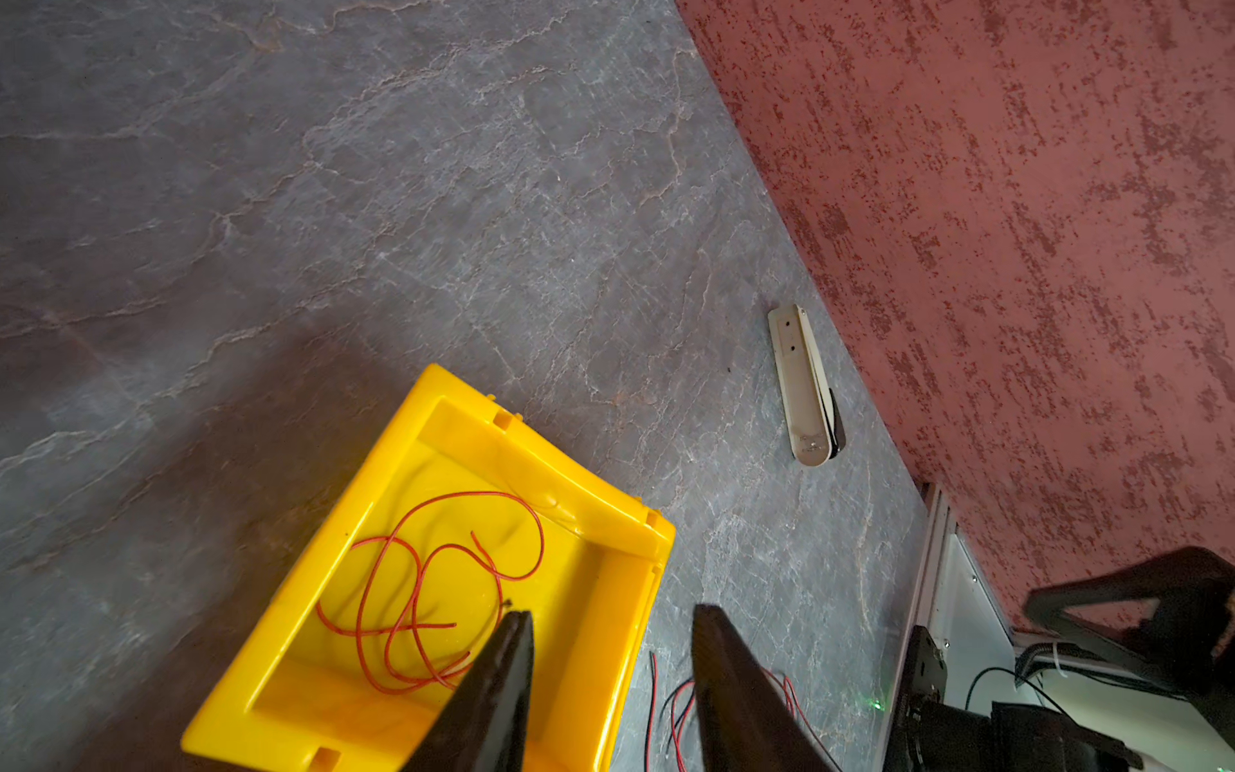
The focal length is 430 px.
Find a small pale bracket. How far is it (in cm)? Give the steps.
Location: (801, 386)
Edges: (789, 305), (822, 463)
Apparent span = √((822 - 789)² + (463 - 305)²) = 161 px
Actual span ≈ 15.3 cm
Distance = focal length × actual span / apparent span = 430 × 15.3 / 161 = 40.9 cm
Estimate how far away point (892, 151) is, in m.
0.479
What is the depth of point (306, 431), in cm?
20.3
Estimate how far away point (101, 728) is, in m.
0.151
